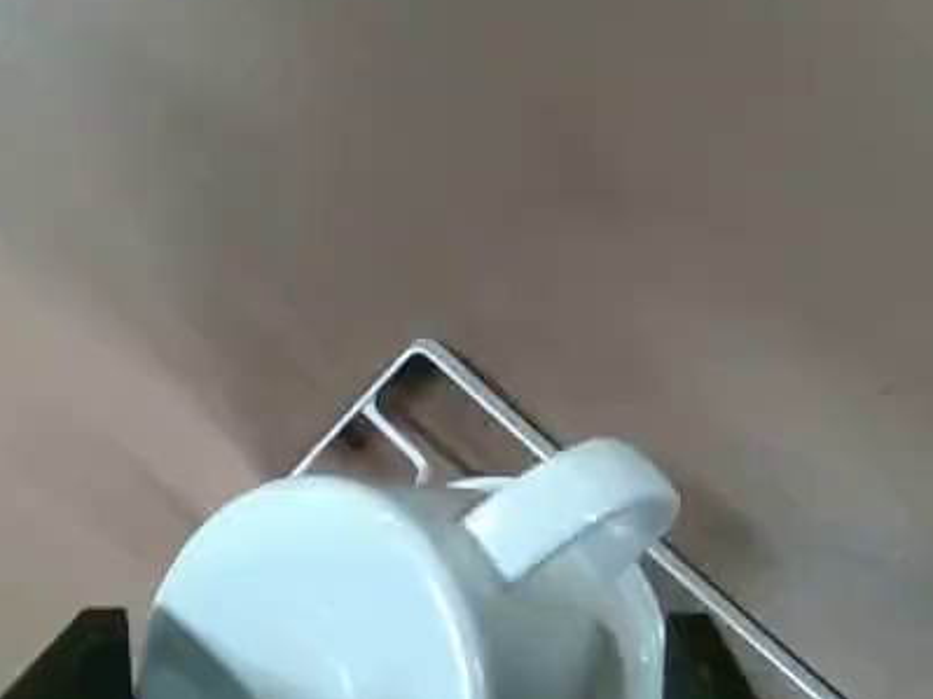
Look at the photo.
The Euclidean distance from the gripper fingertips to the white cup at x=403, y=681 is 0.034 metres.
